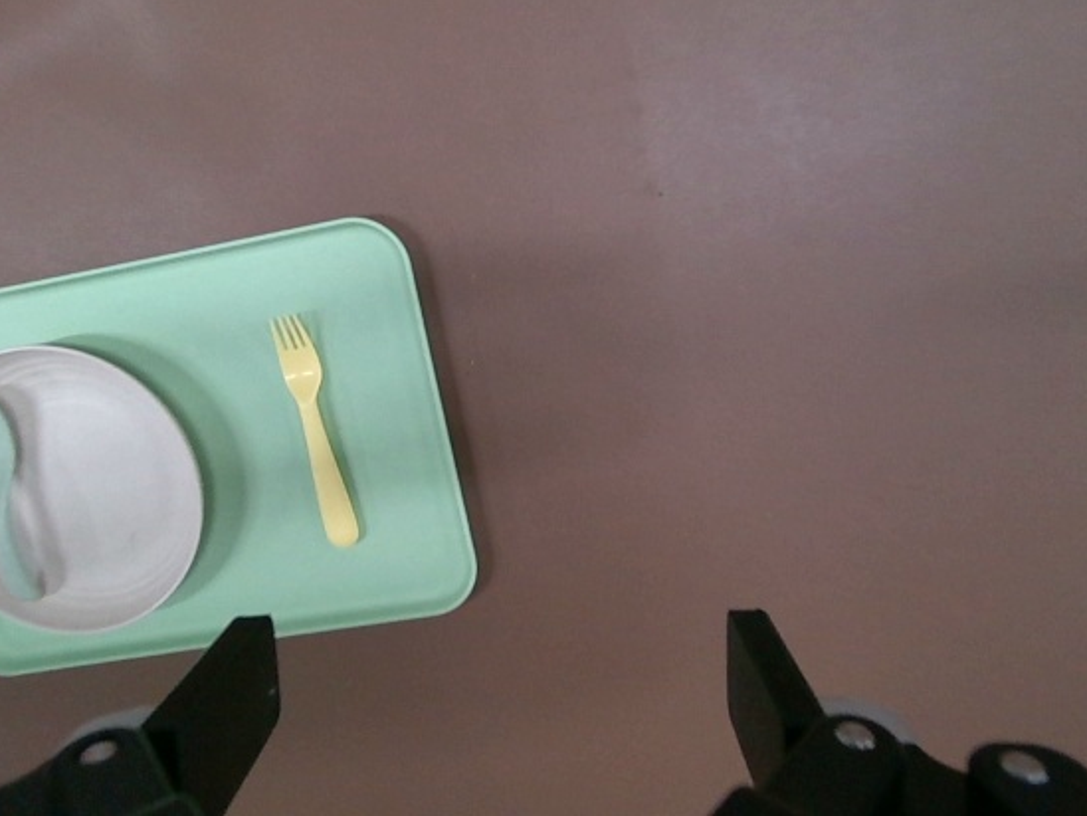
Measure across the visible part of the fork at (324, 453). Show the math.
Physical span ≈ 15.9 cm
Opposite edges: (287, 315), (350, 546)
Apparent span = √((350 - 287)² + (546 - 315)²) = 239 px
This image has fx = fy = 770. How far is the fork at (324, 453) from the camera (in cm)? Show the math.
Depth = focal length · physical span / apparent span = 770 · 15.9 / 239 = 51.2 cm
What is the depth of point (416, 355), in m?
0.489
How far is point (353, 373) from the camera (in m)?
0.493
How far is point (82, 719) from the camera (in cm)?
55.9
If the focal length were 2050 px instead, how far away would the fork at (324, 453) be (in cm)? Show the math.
Depth = focal length · physical span / apparent span = 2050 · 15.9 / 239 = 136.4 cm
